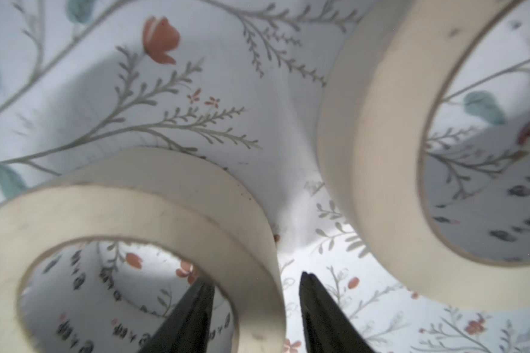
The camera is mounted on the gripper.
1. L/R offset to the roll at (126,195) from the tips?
40 mm left
